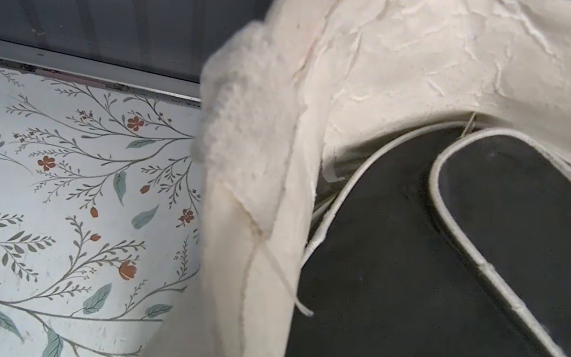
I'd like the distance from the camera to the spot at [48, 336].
~27.8 cm

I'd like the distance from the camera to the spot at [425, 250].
~18.1 cm

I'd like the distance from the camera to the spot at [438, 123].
~22.3 cm

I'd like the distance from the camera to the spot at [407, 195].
~19.7 cm

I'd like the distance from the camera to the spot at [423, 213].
~19.1 cm

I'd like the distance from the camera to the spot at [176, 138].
~38.3 cm

